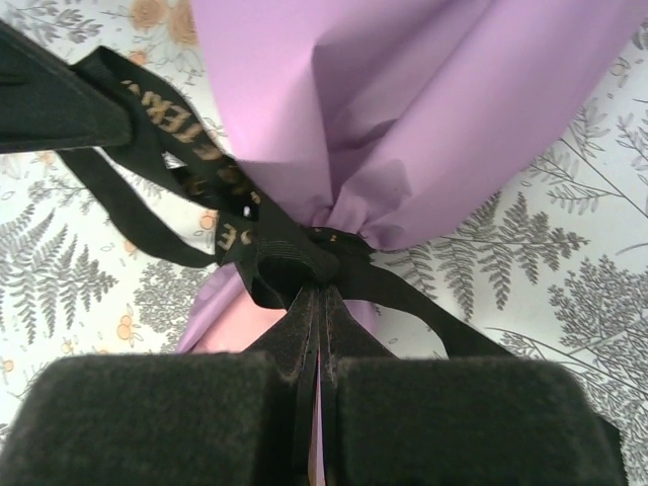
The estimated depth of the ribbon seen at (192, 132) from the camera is 14.7 cm.
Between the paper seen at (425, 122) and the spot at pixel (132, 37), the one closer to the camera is the paper seen at (425, 122).
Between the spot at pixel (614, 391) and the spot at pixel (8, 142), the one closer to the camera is the spot at pixel (8, 142).
